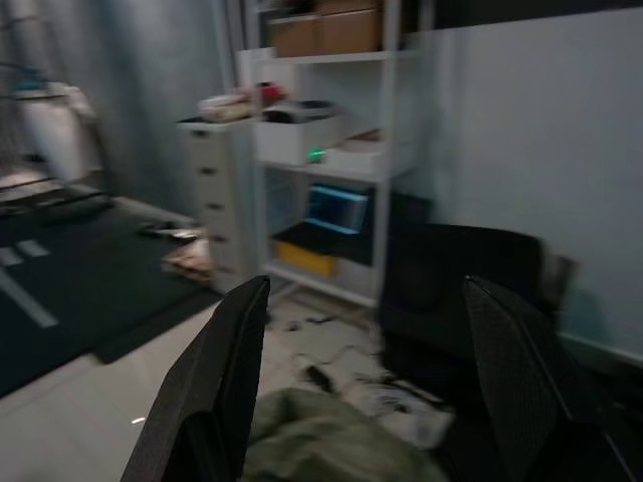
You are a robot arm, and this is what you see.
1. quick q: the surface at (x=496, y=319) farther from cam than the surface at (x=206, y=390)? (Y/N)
Y
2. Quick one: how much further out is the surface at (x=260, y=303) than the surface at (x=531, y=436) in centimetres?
2cm
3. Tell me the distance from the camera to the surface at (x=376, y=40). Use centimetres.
105cm
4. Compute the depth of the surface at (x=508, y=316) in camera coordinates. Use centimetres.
8cm
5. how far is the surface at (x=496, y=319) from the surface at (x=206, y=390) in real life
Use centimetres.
6cm
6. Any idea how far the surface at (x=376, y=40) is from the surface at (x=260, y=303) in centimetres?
110cm
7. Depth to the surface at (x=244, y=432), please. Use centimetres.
8cm
